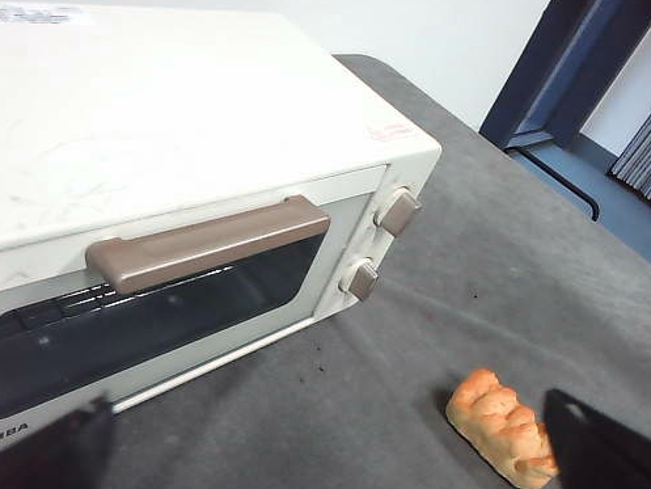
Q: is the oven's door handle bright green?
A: no, it's brownish
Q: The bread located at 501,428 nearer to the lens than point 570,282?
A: yes
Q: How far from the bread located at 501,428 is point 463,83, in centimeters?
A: 120
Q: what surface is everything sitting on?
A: It's a dark grey tabletop.
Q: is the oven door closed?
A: yes, it's shut
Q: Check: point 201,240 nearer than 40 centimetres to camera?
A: yes
